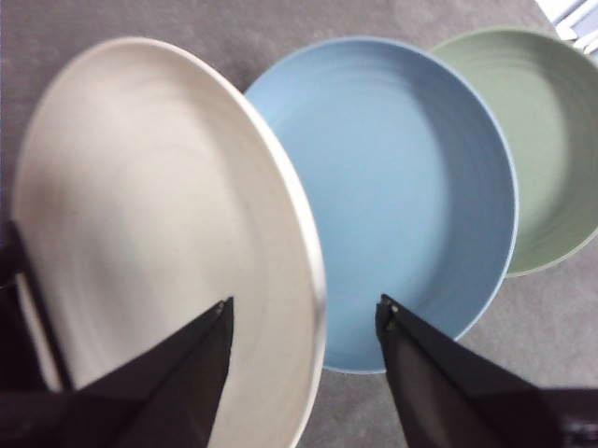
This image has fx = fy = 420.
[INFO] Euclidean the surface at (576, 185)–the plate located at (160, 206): 31.4 cm
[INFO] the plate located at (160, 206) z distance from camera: 21.6 cm
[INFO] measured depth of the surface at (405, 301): 26.3 cm
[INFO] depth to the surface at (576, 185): 33.8 cm
